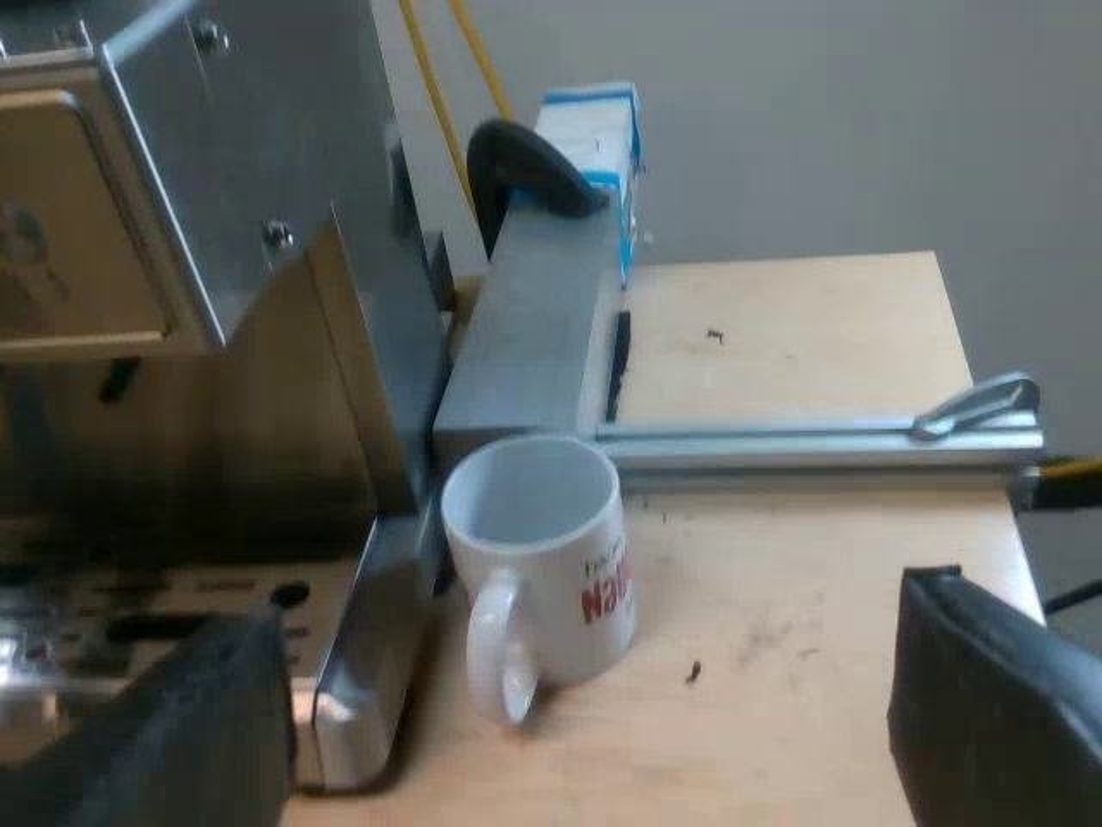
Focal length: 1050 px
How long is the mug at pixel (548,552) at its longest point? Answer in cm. 11.8 cm.
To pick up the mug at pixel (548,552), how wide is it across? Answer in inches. 3.0 in.
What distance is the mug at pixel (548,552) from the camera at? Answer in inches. 17.3 in.
